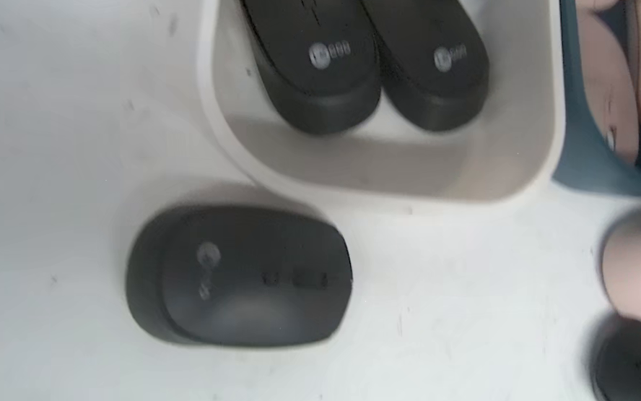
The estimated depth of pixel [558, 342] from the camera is 27 cm.
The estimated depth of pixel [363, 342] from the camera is 24 cm.
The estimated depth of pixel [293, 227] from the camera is 22 cm.
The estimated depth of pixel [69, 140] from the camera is 23 cm.
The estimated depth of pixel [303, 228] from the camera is 23 cm.
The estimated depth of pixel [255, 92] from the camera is 25 cm.
